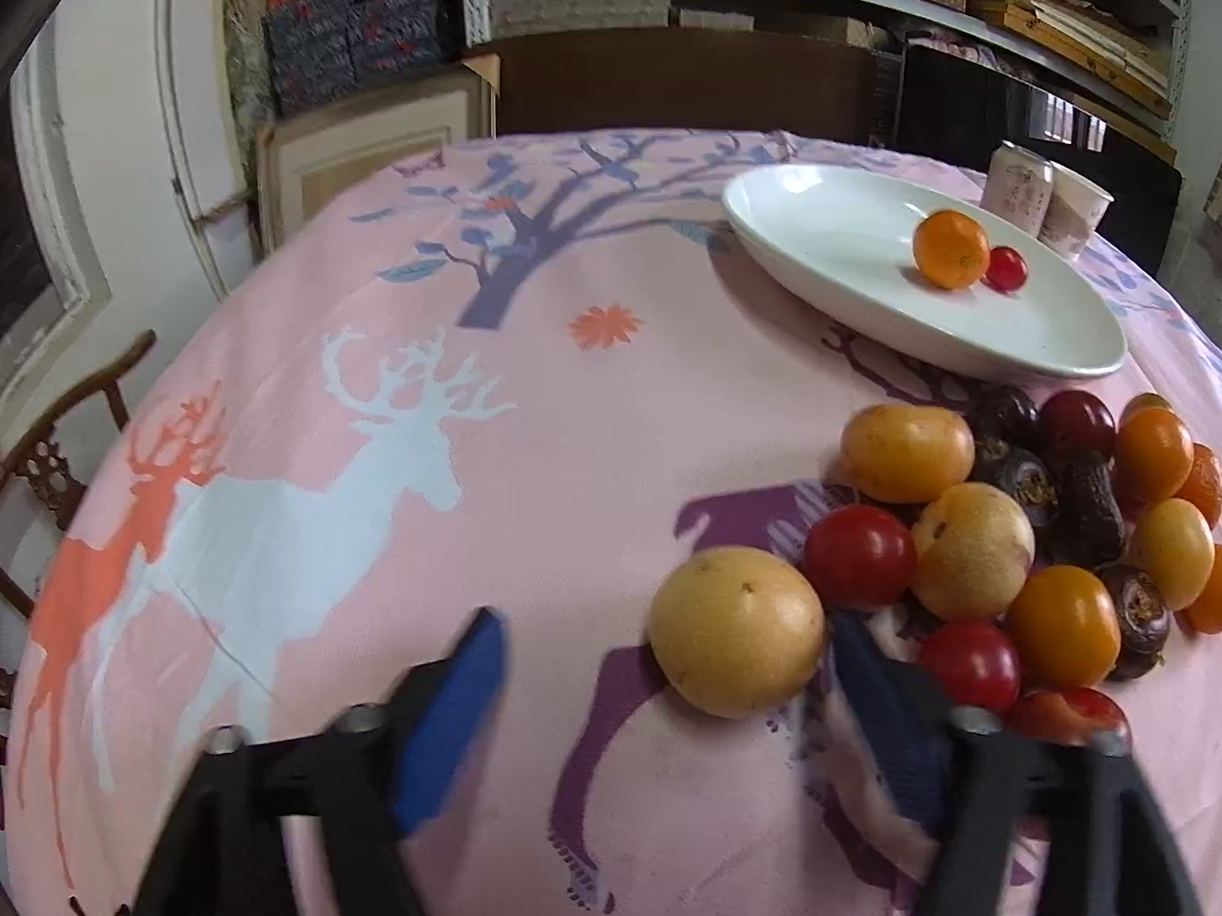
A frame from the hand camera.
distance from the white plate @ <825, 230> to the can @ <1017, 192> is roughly 23.2 cm
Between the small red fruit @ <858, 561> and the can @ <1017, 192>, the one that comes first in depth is the small red fruit.
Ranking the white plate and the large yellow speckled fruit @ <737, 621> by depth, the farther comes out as the white plate.
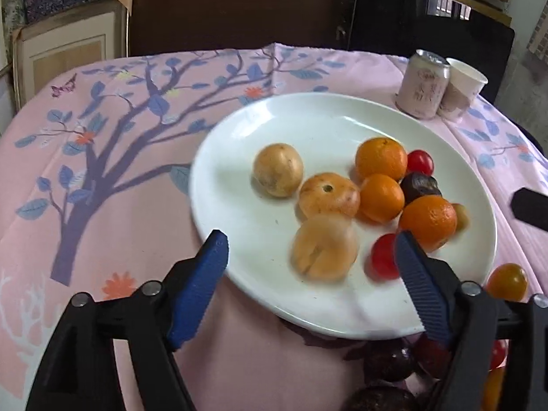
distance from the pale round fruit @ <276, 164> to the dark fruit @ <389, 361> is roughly 15.2 cm
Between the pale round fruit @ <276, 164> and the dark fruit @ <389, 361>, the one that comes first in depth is the dark fruit.
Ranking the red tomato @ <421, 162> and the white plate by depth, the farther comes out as the white plate.
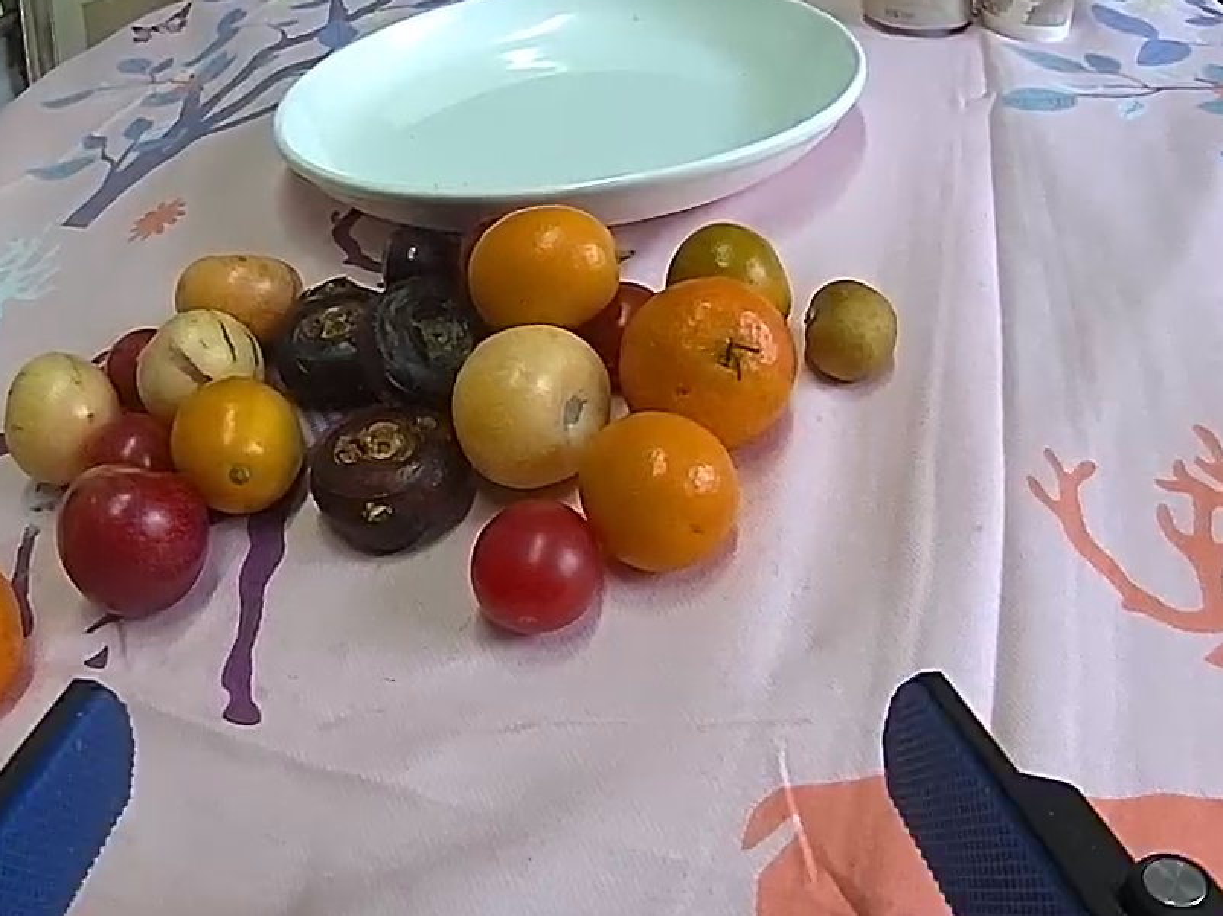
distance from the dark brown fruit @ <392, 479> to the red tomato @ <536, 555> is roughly 4.8 cm
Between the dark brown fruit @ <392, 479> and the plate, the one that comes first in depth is the dark brown fruit.
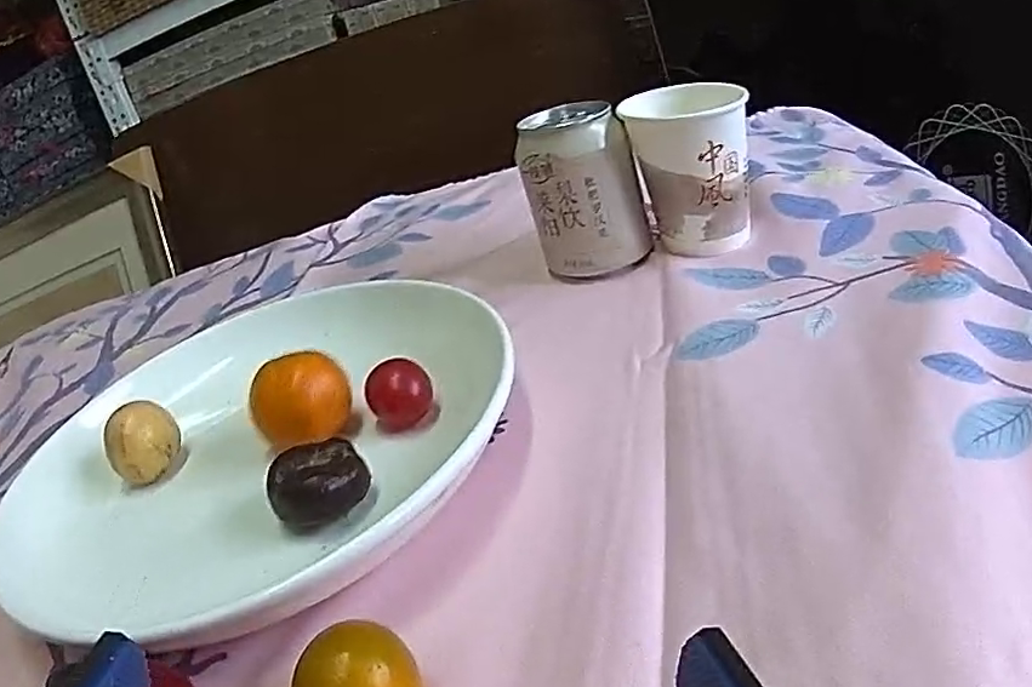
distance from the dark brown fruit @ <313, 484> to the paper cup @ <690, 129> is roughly 24.9 cm
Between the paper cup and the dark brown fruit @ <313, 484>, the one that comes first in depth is the dark brown fruit.
